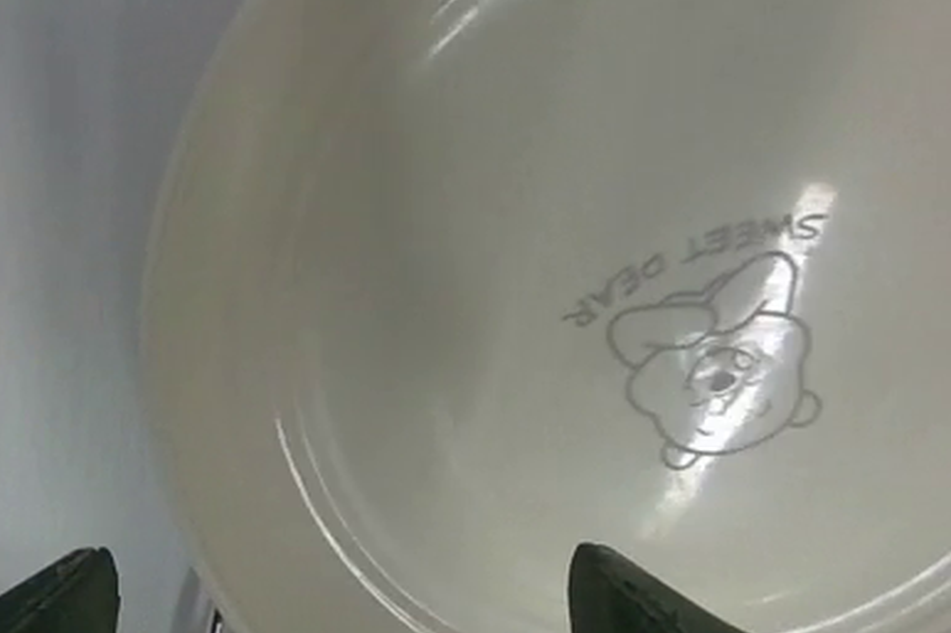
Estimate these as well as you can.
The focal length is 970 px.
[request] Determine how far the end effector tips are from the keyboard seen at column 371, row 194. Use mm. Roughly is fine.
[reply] I don't see a keyboard.
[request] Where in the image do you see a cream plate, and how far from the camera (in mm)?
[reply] column 641, row 328, 177 millimetres
